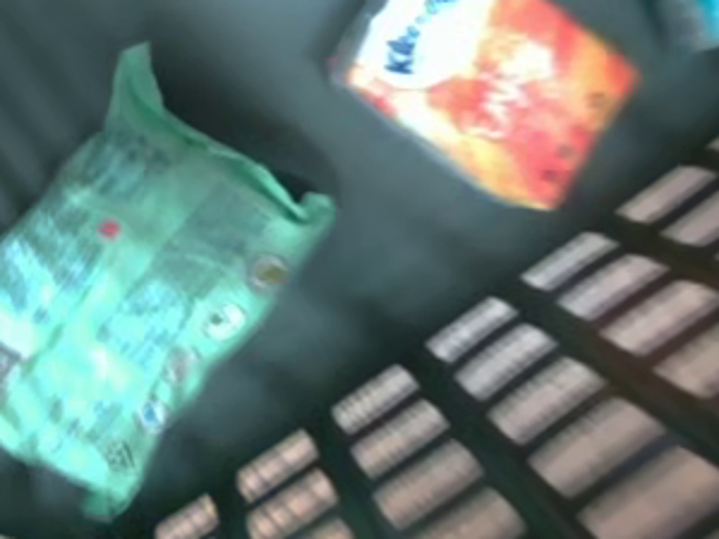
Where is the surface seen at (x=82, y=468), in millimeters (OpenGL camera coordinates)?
(-85, -61, -233)

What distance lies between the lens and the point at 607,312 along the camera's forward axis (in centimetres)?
21.4

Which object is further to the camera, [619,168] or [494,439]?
[619,168]

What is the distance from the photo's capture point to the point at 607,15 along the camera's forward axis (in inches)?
9.89

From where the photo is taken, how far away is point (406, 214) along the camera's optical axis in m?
0.25

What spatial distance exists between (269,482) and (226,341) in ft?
0.15

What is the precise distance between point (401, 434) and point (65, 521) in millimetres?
115

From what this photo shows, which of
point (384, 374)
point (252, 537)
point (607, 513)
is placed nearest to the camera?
point (607, 513)

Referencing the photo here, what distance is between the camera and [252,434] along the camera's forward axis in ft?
0.83

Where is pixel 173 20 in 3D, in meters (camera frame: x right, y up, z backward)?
(-0.055, 0.074, -0.227)

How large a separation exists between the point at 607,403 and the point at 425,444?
1.93 inches

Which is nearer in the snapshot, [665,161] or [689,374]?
[689,374]

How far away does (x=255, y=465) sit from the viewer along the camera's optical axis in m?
0.24

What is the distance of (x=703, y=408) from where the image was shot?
0.17m

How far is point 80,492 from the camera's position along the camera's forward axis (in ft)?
0.81

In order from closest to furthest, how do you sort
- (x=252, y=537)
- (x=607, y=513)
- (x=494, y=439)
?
1. (x=607, y=513)
2. (x=494, y=439)
3. (x=252, y=537)

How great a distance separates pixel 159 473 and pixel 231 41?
0.14m

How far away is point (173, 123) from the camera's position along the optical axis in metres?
0.21

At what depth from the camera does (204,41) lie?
0.23 m

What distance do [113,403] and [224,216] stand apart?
66 mm

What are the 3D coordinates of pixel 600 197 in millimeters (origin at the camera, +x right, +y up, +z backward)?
(77, 23, -257)

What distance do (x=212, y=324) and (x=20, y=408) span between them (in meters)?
0.06

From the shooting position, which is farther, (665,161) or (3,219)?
(665,161)
